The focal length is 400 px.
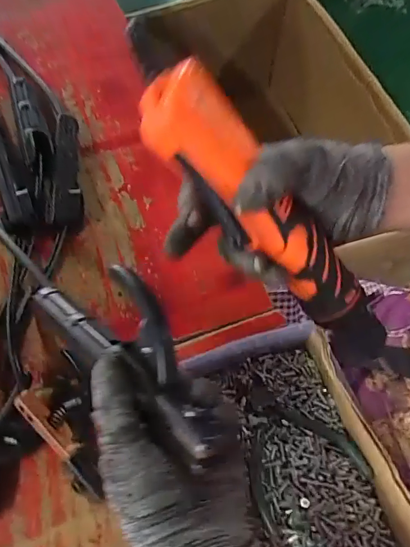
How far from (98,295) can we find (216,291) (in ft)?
0.394

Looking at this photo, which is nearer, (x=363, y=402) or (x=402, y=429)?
(x=402, y=429)

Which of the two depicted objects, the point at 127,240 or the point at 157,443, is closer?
the point at 157,443

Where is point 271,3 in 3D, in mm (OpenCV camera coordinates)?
(153, -631, 1006)

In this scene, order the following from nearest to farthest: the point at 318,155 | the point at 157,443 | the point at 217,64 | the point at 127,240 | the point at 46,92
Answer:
the point at 157,443 → the point at 318,155 → the point at 127,240 → the point at 46,92 → the point at 217,64

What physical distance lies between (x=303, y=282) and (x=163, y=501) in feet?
0.504

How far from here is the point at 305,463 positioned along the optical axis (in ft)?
1.025

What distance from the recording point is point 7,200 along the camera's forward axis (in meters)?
0.415

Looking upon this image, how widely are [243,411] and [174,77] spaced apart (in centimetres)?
24.8

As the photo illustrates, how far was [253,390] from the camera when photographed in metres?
0.339

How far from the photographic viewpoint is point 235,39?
1.043 meters

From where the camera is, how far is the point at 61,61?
0.573 m

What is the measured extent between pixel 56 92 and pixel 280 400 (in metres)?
0.484

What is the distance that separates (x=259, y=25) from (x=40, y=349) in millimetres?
992

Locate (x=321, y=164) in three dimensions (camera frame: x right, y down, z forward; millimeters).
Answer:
(62, -58, 227)

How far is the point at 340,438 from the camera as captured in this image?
0.323m

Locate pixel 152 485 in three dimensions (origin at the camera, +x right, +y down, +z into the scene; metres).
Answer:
(-0.025, 0.101, 0.181)

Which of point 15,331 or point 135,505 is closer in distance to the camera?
point 135,505

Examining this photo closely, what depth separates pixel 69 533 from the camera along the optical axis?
0.294 meters

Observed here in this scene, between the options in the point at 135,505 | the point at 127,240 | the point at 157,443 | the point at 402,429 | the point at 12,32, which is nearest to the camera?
the point at 135,505

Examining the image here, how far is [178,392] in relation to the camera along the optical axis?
0.710ft

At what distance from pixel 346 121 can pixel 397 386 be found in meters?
1.173

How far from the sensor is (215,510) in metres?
0.190
